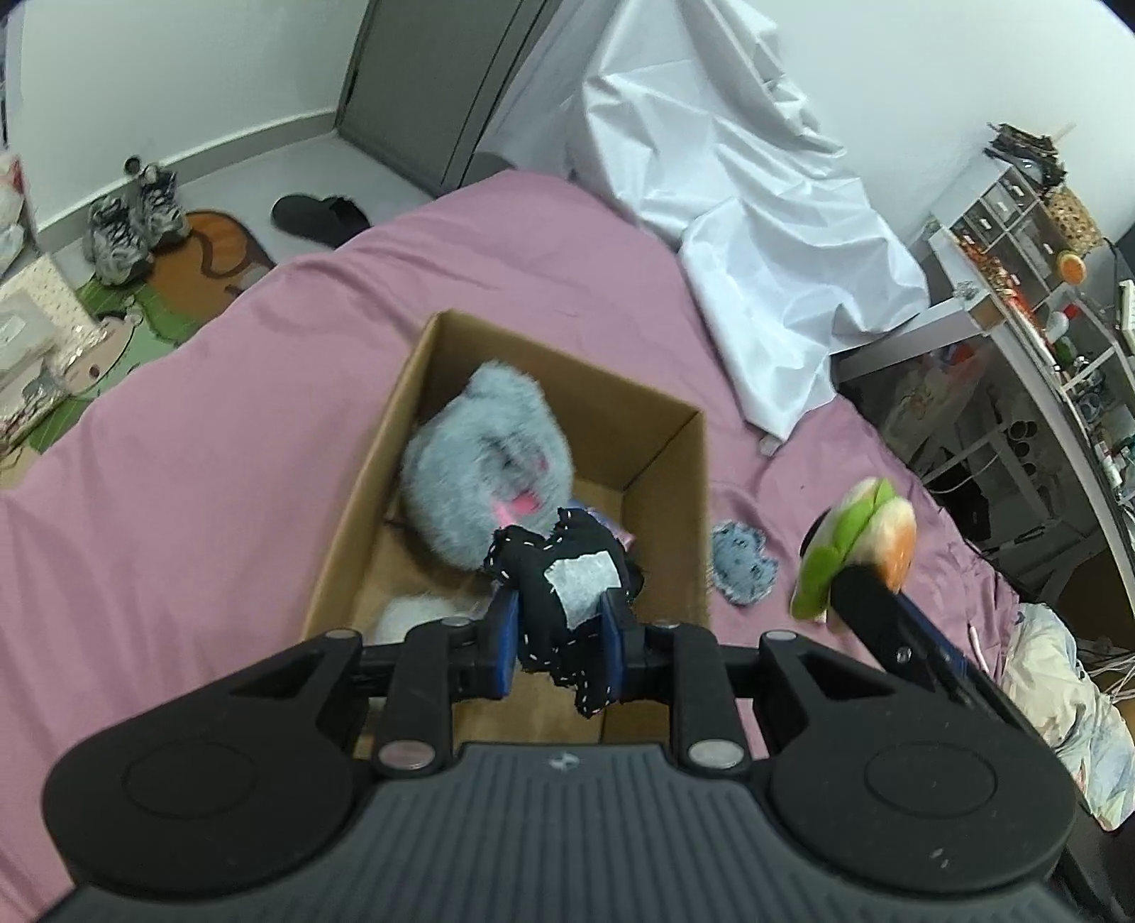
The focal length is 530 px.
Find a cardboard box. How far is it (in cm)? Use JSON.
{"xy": [636, 444], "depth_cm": 31.2}
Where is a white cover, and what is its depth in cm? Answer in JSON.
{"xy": [672, 110], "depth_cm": 54.9}
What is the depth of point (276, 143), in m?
1.081
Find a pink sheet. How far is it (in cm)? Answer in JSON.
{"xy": [163, 546], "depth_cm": 21.7}
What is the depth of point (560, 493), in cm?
25.5
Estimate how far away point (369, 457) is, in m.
0.197
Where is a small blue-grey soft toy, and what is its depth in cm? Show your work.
Position in the image: (486, 466)
Edge pixels: (407, 504), (558, 427)
Size in pixels = sqrt((558 - 407)^2 + (504 - 427)^2) = 169 px
Actual size ≈ 8.2 cm
Distance = focal length * actual size / size in pixels = 530 * 8.2 / 169 = 25.7 cm
